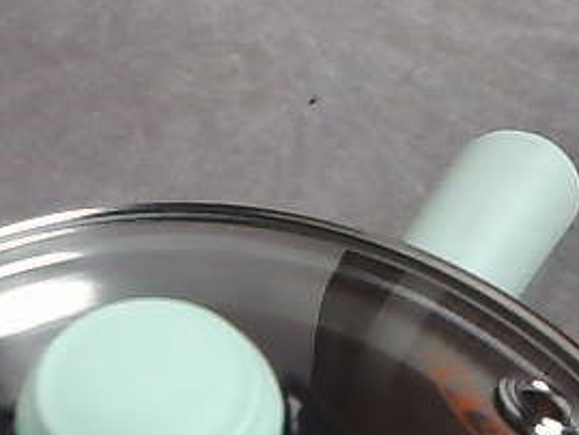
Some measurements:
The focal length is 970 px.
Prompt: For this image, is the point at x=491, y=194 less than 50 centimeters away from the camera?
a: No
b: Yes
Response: b

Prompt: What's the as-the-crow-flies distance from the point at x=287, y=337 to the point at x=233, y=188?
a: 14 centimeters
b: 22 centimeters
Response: b

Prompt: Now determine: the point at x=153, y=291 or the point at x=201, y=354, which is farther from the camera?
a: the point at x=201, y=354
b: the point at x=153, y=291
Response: b

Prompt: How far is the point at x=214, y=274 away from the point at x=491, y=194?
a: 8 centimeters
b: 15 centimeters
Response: a

